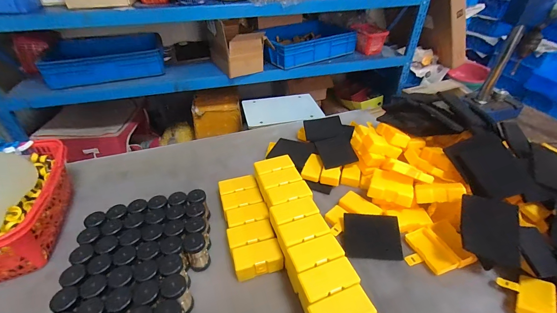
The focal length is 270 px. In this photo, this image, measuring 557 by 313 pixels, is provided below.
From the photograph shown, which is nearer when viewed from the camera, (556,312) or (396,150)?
(556,312)

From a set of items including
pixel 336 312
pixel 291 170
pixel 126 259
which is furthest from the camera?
pixel 291 170

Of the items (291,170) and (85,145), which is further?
(85,145)

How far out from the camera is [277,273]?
464mm

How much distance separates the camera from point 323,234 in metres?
0.44

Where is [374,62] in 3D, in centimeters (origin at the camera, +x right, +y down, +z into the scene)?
(52.2, -51.2, 148.2)

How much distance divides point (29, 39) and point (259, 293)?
154.6 cm

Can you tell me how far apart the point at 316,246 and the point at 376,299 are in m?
0.13

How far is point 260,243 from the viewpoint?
1.557ft

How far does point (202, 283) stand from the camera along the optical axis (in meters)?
0.46

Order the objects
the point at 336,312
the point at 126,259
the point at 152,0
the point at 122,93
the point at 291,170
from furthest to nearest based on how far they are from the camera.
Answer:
the point at 122,93 > the point at 152,0 > the point at 291,170 > the point at 126,259 > the point at 336,312

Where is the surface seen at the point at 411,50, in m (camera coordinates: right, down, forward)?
(0.683, -0.543, 1.398)

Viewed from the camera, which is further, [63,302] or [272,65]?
[272,65]

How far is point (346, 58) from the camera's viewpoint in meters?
1.49

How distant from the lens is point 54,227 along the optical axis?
1.662ft

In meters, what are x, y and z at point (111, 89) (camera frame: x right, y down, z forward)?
(-0.774, -0.309, 1.267)

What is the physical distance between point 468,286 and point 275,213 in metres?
0.34

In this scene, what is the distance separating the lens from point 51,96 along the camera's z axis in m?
1.19

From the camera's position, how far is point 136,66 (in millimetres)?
1245

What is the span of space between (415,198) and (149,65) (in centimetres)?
123.6

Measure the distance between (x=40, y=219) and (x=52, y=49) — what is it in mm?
1258

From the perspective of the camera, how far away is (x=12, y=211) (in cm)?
46.7

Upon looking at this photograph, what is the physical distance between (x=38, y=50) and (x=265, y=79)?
1071mm
